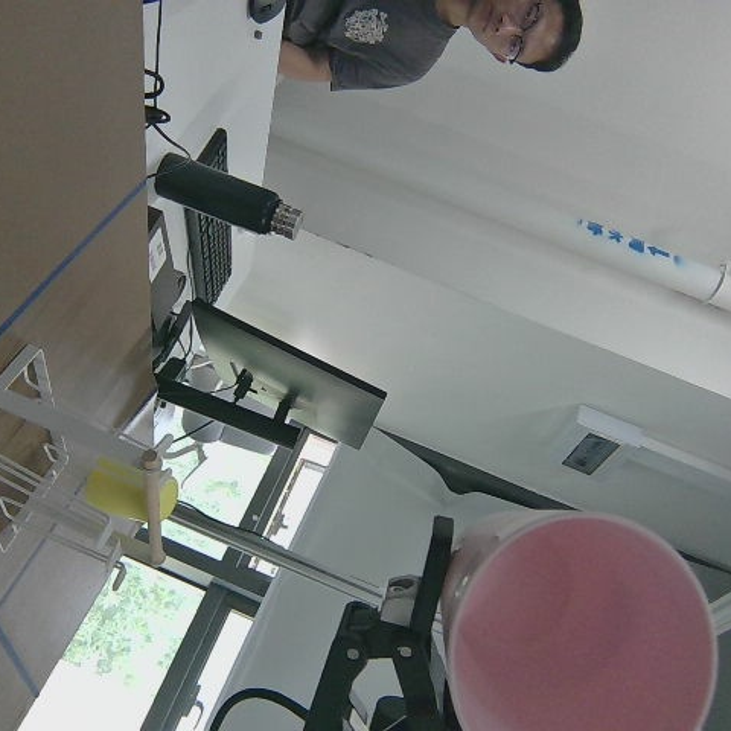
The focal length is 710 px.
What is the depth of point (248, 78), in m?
1.283
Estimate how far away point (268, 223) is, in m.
1.075
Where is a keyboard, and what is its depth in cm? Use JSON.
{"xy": [210, 235], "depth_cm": 136.9}
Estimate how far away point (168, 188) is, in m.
1.082
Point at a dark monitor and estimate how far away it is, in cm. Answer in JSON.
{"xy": [322, 396], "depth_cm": 115.0}
